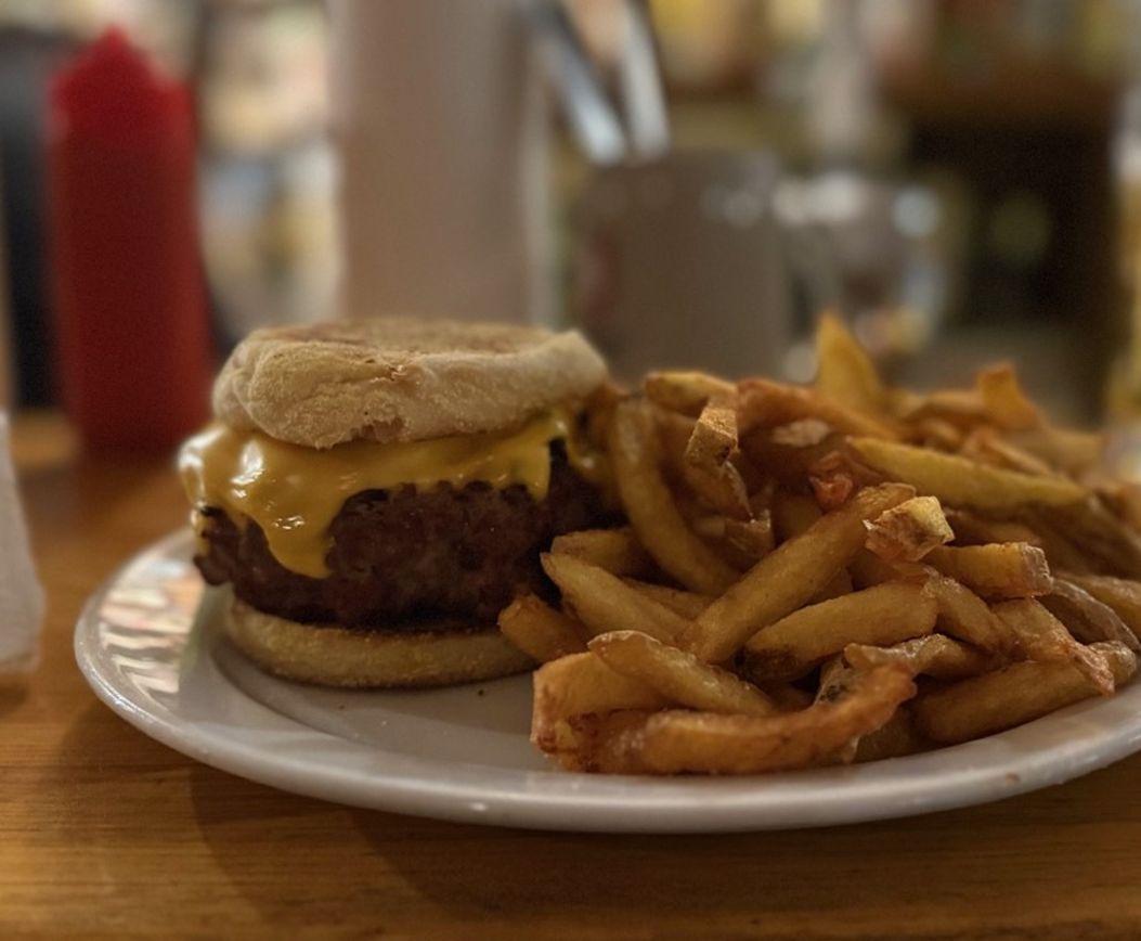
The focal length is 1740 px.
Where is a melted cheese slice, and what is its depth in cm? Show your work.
Pixel: (349, 471)
Edge pixels: (189, 494), (588, 456)
Size in pixels = sqrt((588 - 189)^2 + (494 - 456)^2) = 401 px
Physical size: about 10.2 cm
Depth = focal length * physical size / size in pixels = 1740 * 10.2 / 401 = 44.3 cm
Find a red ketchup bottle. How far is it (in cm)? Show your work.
Pixel: (127, 253)
Edge pixels: (113, 29), (141, 448)
Size in pixels = sqrt((141 - 113)^2 + (448 - 29)^2) = 420 px
Physical size: about 17.9 cm
Depth = focal length * physical size / size in pixels = 1740 * 17.9 / 420 = 74.2 cm
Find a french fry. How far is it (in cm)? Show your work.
Pixel: (757, 733)
Edge pixels: (596, 765), (912, 694)
Size in pixels = sqrt((912 - 596)^2 + (765 - 694)^2) = 324 px
Physical size: about 6.7 cm
Depth = focal length * physical size / size in pixels = 1740 * 6.7 / 324 = 36.0 cm
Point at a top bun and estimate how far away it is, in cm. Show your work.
Pixel: (399, 379)
Edge pixels: (214, 392), (604, 369)
Size in pixels = sqrt((604 - 214)^2 + (392 - 369)^2) = 391 px
Physical size: about 10.0 cm
Depth = focal length * physical size / size in pixels = 1740 * 10.0 / 391 = 44.5 cm
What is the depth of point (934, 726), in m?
0.385
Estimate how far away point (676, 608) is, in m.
0.419
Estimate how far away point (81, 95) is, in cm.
72.5
